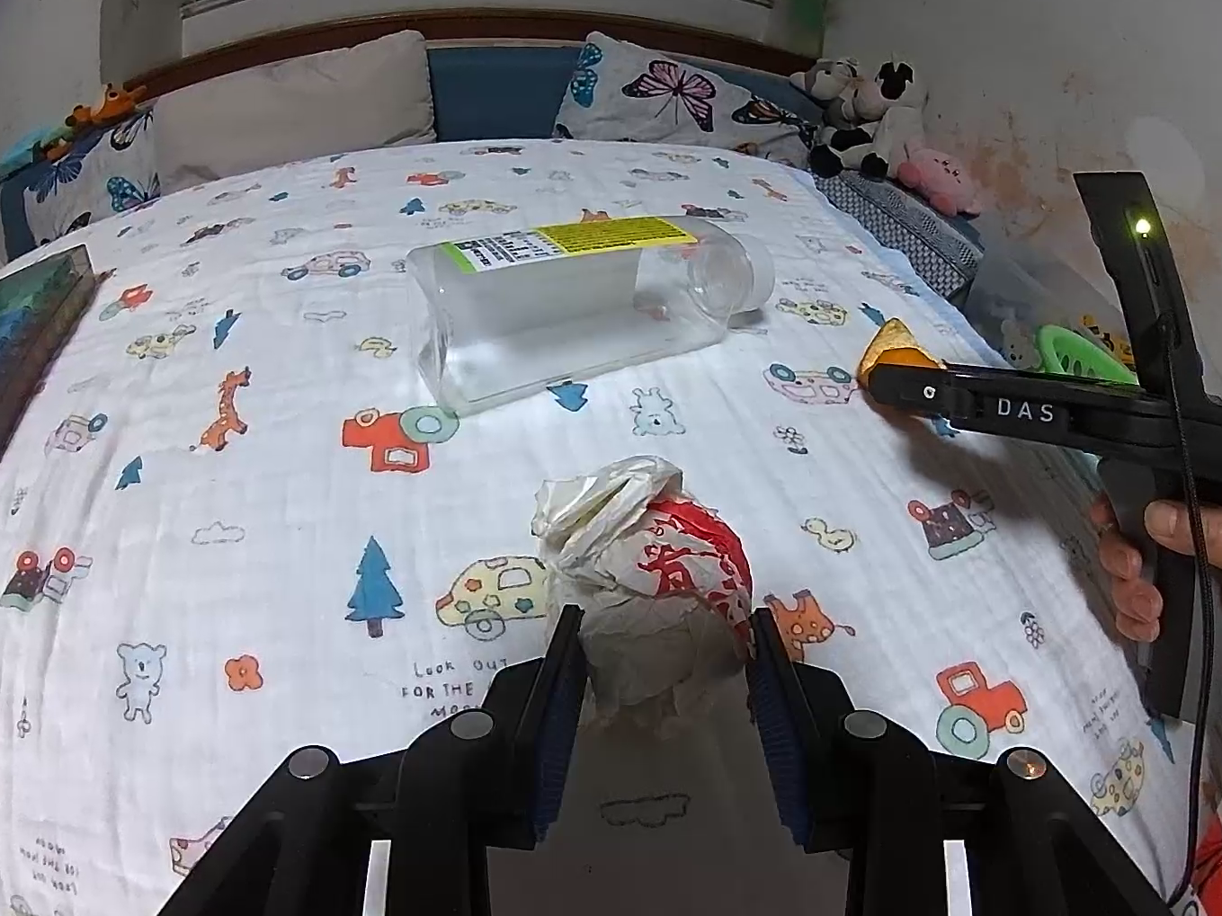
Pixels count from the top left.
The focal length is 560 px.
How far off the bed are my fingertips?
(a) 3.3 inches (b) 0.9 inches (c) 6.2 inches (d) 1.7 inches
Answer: (b)
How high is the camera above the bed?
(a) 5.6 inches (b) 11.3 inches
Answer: (a)
